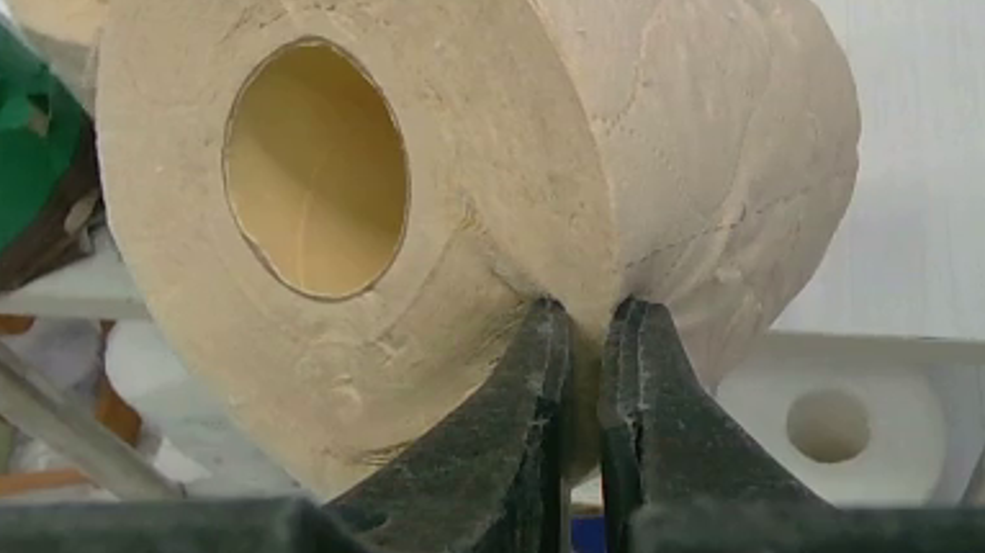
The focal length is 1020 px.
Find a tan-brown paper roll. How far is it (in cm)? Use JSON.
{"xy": [420, 86], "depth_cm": 13.9}
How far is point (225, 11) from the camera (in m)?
0.151
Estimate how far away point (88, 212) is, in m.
0.355
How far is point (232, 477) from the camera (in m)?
0.582
